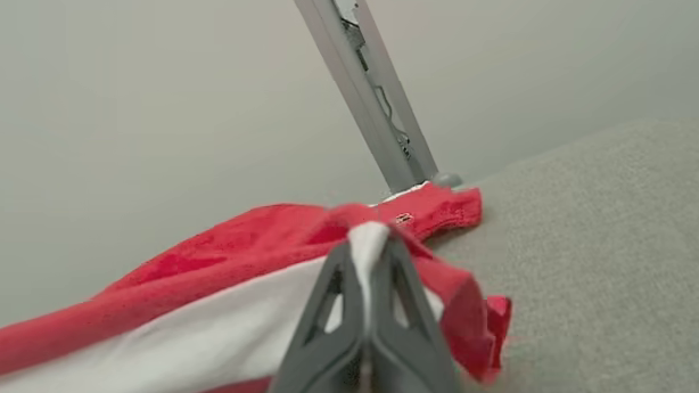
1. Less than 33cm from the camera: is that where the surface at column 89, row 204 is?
Nope.
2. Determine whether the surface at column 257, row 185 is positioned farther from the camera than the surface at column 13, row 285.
Nope.
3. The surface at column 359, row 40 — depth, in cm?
About 62.4cm.
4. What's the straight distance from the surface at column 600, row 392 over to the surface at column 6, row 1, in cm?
About 70.1cm.
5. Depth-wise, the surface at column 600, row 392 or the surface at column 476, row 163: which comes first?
The surface at column 600, row 392.
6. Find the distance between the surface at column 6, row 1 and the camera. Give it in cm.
About 62.7cm.
